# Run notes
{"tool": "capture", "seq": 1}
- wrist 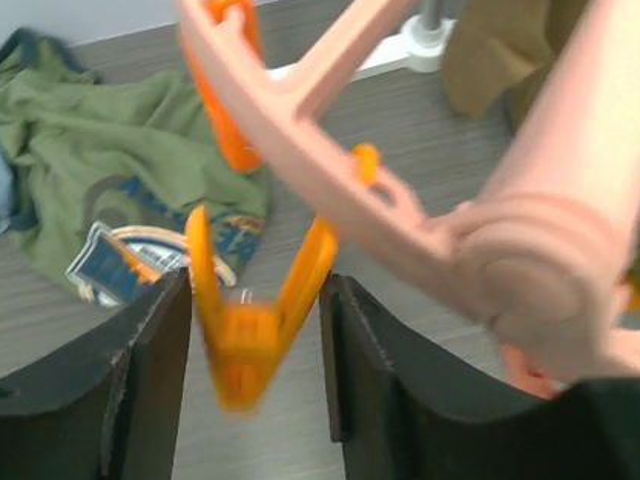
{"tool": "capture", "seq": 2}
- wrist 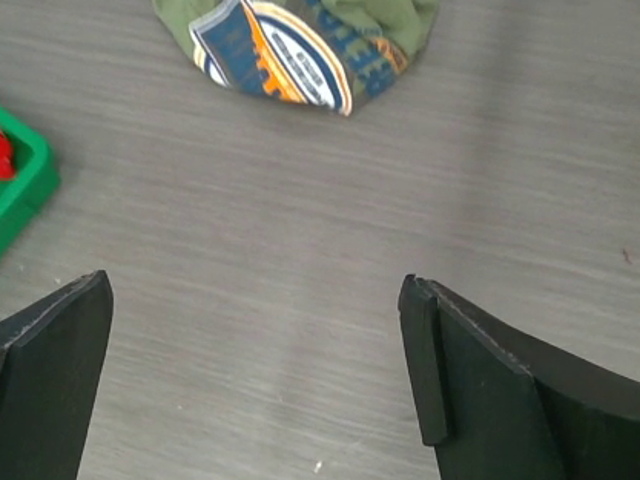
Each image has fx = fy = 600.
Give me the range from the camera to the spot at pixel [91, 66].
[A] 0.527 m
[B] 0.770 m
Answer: [A]
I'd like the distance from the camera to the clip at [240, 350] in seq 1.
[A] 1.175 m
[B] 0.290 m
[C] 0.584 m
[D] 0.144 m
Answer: [D]
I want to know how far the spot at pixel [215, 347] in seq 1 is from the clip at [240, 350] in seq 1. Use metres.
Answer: 0.006 m
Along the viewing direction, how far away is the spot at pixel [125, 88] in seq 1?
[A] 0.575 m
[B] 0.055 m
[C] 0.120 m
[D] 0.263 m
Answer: [A]
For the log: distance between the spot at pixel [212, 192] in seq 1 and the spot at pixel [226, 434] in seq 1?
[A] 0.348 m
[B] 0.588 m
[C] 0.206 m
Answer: [C]
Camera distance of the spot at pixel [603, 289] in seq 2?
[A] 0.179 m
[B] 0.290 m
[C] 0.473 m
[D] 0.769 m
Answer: [C]
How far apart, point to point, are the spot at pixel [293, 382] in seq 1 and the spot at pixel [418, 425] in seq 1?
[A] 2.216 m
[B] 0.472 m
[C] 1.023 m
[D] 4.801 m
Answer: [B]
